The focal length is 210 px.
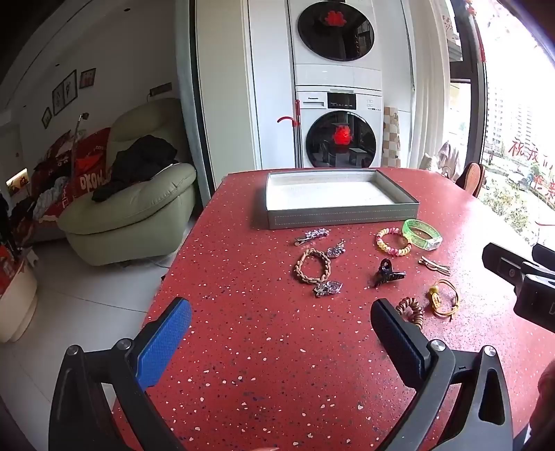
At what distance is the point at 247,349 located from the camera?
19.0 centimetres

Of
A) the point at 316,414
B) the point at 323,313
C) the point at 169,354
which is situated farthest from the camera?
the point at 323,313

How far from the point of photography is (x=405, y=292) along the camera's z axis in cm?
22.5

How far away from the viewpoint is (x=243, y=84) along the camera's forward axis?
877 millimetres

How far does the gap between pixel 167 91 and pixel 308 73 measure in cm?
133.9

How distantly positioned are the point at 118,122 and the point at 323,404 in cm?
202.7

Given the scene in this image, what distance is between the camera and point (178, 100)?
4.094 feet

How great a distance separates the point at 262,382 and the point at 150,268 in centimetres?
122.9

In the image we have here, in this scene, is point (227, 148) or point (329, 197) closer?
point (329, 197)

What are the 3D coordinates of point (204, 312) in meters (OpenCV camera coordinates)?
(-0.088, 0.089, 0.231)

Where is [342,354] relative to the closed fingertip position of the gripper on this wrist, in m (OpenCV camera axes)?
(0.060, 0.076, 0.045)

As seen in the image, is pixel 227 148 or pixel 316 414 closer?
pixel 316 414

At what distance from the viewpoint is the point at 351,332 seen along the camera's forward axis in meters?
0.194

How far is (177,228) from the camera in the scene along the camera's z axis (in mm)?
995

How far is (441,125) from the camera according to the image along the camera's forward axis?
88.2 centimetres

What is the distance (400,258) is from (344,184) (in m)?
0.284

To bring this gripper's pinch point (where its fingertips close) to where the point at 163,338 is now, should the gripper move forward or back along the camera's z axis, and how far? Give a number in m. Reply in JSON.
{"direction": "back", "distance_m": 0.054}

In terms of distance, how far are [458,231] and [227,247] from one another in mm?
442

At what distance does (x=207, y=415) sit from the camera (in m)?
0.131

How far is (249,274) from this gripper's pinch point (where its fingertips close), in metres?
0.155

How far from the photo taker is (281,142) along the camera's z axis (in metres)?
1.351

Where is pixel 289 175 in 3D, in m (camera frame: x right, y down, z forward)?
(0.024, -0.153, 0.518)

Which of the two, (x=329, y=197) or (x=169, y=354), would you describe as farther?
(x=329, y=197)

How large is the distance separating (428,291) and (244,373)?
0.237 m

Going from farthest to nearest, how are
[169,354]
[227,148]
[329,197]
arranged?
[227,148] → [329,197] → [169,354]

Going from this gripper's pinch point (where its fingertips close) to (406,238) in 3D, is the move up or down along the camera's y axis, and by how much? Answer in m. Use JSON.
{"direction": "up", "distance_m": 0.032}

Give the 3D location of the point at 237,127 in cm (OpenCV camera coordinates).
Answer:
(-22.6, -57.9, 101.4)
